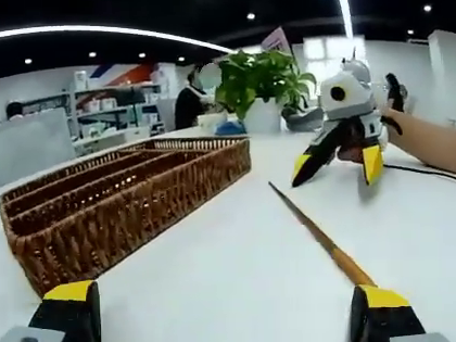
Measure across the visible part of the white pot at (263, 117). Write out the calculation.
Real span ≈ 12.2 cm
Opposite edges: (245, 116), (280, 116)
Span in pixels = 280 - 245 = 35 px
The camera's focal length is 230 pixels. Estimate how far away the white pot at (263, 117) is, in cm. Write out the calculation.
Depth = focal length × real span / span in pixels = 230 × 12.2 / 35 = 80.2 cm
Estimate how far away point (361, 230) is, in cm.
16.4
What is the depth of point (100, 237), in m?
0.145
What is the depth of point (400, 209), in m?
0.183
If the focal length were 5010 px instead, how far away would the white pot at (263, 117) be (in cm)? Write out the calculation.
Depth = focal length × real span / span in pixels = 5010 × 12.2 / 35 = 1746.3 cm
